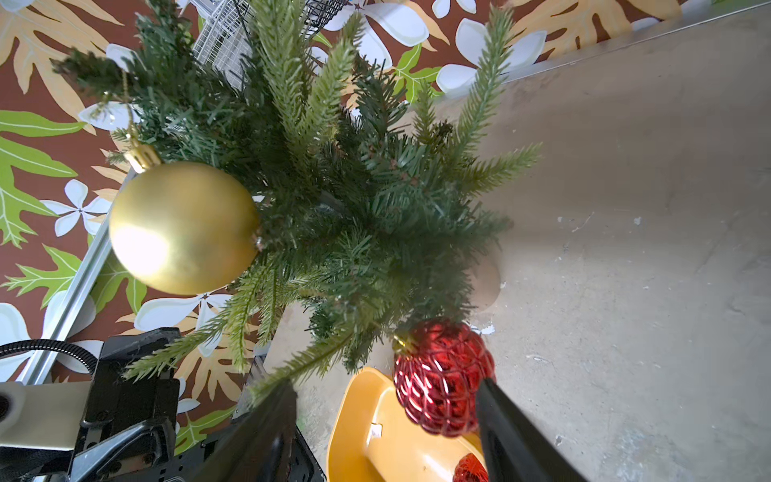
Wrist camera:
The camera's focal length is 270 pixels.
1. Which direction in the picture, left or right, would the shiny gold ornament @ <183, 215> travel if it were pushed directly toward the gripper?
right
2. Once the picture is rotated 180 degrees, which would have the larger top-origin y pixel value, the faceted red ornament @ <440, 374> or the shiny gold ornament @ <183, 215>?
the shiny gold ornament
3. To tow the shiny gold ornament @ <183, 215> closer to the centre of the photo, which side of it should the rope be tied to, right or left?
right
4. A horizontal line sweeps up the photo from the bottom edge. Which of the faceted red ornament @ <440, 374> or the shiny gold ornament @ <183, 215> does it touch first?
the faceted red ornament
